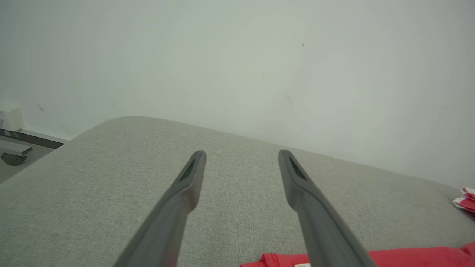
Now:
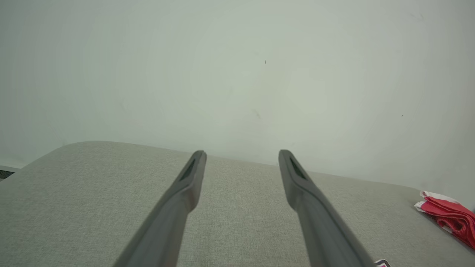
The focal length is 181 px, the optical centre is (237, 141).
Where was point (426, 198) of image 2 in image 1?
[466, 195]
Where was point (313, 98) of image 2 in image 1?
[350, 84]
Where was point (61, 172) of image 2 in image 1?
[114, 139]
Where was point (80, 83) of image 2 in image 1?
[123, 62]
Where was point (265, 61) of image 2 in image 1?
[302, 43]
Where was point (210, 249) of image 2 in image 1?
[251, 215]
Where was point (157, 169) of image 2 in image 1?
[197, 142]
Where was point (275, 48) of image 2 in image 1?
[315, 29]
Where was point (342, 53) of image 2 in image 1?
[387, 36]
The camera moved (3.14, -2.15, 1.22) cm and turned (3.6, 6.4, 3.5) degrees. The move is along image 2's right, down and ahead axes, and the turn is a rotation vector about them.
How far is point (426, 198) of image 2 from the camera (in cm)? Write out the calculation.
Same point in image 1: (466, 195)
Lens distortion: too large to triangulate
Depth ≈ 41.7 cm
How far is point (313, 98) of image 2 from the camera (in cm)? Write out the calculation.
Same point in image 1: (350, 84)
Lens distortion: small
Without the rotation = (350, 84) rotated by (-3.6, -6.4, -3.5) degrees = (319, 94)
Disparity in x = 319 - 313 = 6 px, too small to triangulate
Depth ≈ 62.2 cm
